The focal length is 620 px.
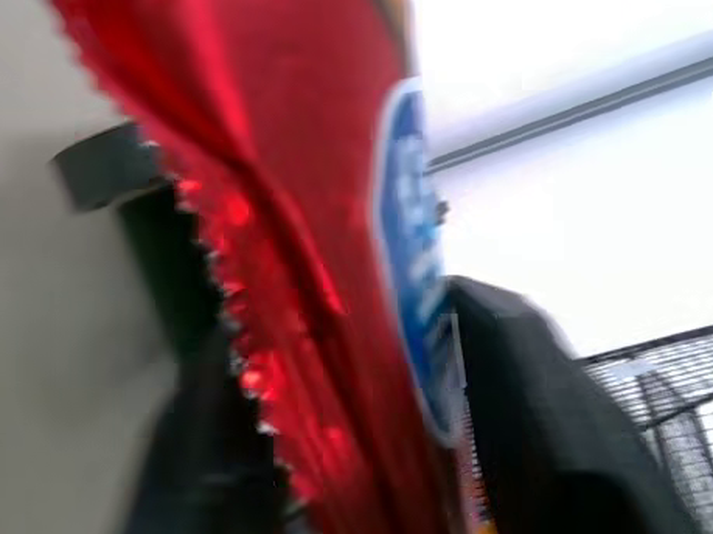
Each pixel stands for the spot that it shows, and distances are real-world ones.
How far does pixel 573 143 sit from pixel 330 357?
2.825ft

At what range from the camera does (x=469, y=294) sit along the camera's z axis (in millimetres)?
85

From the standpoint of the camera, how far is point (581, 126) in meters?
0.845

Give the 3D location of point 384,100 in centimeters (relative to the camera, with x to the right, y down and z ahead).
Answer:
(0.3, -1.9, 6.9)

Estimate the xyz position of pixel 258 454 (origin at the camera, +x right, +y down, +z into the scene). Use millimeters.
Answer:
(-10, 20, 65)

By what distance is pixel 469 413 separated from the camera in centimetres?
7.9

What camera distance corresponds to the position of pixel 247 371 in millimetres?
64

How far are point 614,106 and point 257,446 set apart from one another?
0.875 meters

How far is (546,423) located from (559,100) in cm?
86.3

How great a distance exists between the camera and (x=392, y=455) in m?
0.065

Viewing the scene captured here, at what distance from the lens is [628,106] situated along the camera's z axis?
82.9 centimetres

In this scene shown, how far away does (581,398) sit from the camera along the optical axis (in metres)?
0.068

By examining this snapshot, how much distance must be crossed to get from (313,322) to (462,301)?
0.091 feet

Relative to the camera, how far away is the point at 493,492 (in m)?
0.075

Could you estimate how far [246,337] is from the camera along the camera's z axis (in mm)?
63

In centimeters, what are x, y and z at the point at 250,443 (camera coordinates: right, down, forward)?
(-1.1, 1.9, 6.5)
